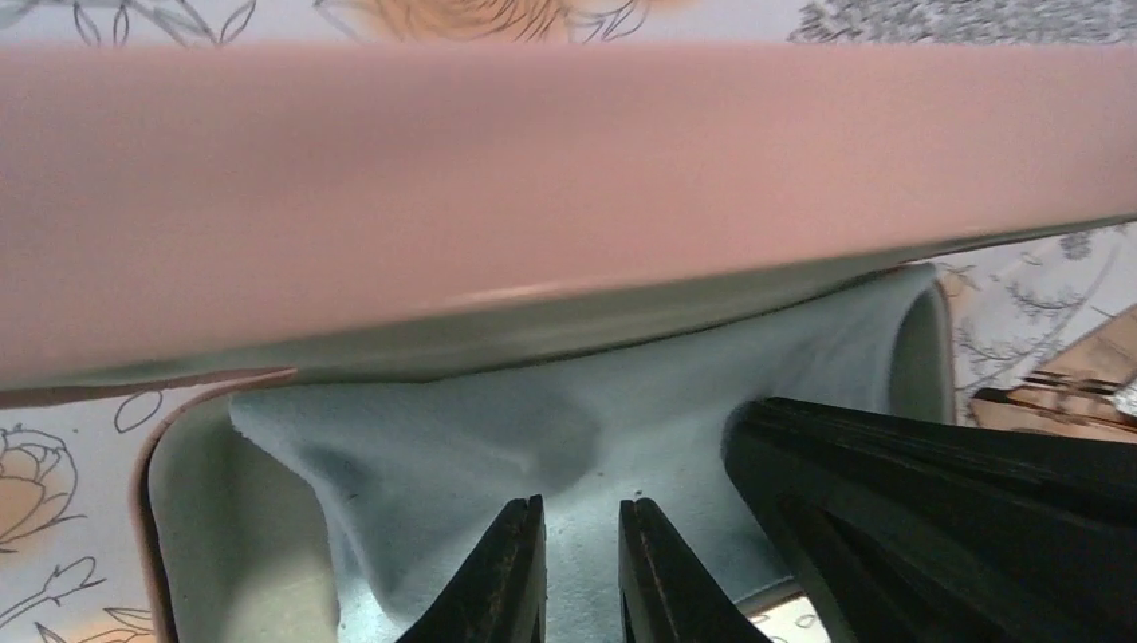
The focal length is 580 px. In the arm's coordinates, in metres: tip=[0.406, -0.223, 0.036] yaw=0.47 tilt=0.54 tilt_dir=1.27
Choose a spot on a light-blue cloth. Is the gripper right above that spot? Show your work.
Light-blue cloth: at (590, 429)
Going straight down, the gripper lands at: (552, 499)
Error right in the image: about 0.007 m
Error up in the image: about 0.013 m
Image right, in the arm's axes = (cos(yaw), sin(yaw)) = (cos(0.47), sin(0.47)) = (0.892, 0.453)
Image up, in the arm's axes = (-sin(yaw), cos(yaw)) = (-0.453, 0.892)
Move = error right * image right + error up * image up = 0.007 * (0.892, 0.453) + 0.013 * (-0.453, 0.892) = (0.000, 0.015) m
New position = tip + move = (0.406, -0.223) + (0.000, 0.015) = (0.406, -0.208) m
Length of the move = sqrt(0.000^2 + 0.015^2) = 0.015 m
Lined up (within 0.02 m)? 0.015 < 0.02, so yes
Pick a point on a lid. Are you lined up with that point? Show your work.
Lid: at (286, 206)
Going straight down, the gripper lands at: (552, 499)
Error right in the image: about -0.043 m
Error up in the image: about 0.053 m
Image right, in the arm's axes = (cos(yaw), sin(yaw)) = (cos(0.47), sin(0.47)) = (0.892, 0.453)
Image up, in the arm's axes = (-sin(yaw), cos(yaw)) = (-0.453, 0.892)
Move = error right * image right + error up * image up = -0.043 * (0.892, 0.453) + 0.053 * (-0.453, 0.892) = (-0.062, 0.028) m
New position = tip + move = (0.406, -0.223) + (-0.062, 0.028) = (0.344, -0.195) m
Length of the move = sqrt((-0.062)^2 + 0.028^2) = 0.068 m
Lined up (within 0.02 m)? 0.068 >= 0.02, so no
